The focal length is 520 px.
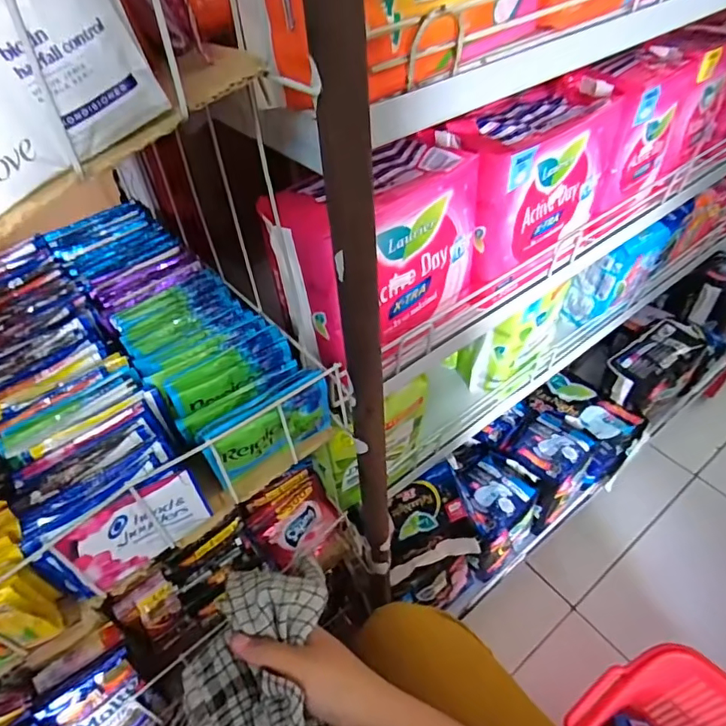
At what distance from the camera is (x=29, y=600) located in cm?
30.2

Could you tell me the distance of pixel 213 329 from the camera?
42.6cm

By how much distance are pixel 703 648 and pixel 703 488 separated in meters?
0.315

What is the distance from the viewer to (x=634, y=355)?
89.5 cm

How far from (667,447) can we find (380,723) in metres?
1.206

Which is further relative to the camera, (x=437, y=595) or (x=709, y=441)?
(x=709, y=441)

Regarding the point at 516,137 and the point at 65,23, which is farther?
the point at 516,137

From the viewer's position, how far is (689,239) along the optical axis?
875mm

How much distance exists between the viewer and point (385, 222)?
382 mm

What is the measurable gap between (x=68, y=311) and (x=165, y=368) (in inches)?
5.09

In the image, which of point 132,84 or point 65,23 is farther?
point 132,84

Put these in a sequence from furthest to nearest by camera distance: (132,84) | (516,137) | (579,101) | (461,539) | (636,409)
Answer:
(636,409) → (461,539) → (579,101) → (516,137) → (132,84)

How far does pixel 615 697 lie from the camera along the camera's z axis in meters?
0.635

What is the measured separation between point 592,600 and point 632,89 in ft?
2.845

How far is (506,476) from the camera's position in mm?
737

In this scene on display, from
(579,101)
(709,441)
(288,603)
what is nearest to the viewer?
(288,603)

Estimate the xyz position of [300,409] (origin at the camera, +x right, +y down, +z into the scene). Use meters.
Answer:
(-0.045, 0.034, 0.375)

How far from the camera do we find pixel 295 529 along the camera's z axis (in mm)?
585

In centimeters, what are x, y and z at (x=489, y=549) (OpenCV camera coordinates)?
(17.1, 25.2, 70.0)

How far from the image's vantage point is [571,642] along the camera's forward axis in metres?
0.906

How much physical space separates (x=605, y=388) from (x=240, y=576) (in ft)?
2.372

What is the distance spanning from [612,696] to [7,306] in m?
0.794

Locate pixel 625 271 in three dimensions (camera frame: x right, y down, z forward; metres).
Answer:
(0.359, -0.125, 0.707)
